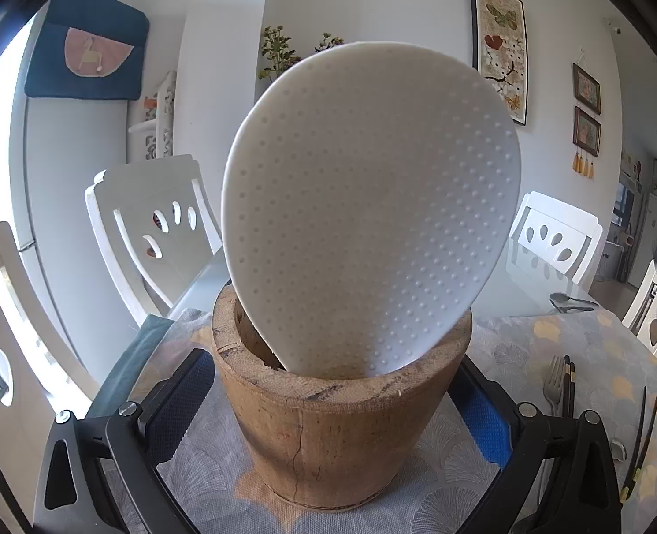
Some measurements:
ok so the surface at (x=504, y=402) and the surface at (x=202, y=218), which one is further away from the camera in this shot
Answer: surface at (x=202, y=218)
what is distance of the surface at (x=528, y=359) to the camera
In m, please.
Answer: 0.220
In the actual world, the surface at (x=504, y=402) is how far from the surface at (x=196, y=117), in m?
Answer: 0.800
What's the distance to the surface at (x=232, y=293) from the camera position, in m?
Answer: 0.092
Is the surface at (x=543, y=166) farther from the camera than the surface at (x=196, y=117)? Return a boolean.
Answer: True
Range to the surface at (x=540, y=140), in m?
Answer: 0.779
